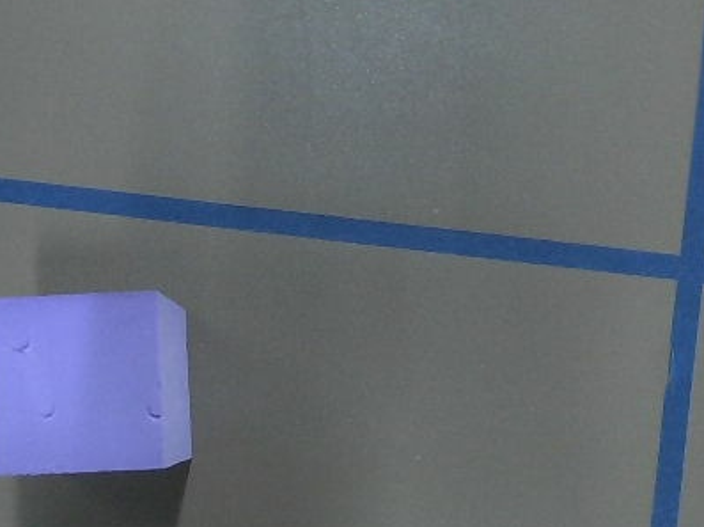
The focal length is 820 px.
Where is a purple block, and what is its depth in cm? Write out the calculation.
Pixel: (84, 369)
Edge pixels: (81, 295), (89, 471)
Apparent size = sqrt((89 - 81)^2 + (471 - 295)^2) = 176 px
Actual size ≈ 5.9 cm
Distance = focal length * actual size / apparent size = 820 * 5.9 / 176 = 27.5 cm
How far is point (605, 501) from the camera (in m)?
0.321
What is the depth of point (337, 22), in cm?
34.0
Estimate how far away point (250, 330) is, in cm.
33.4
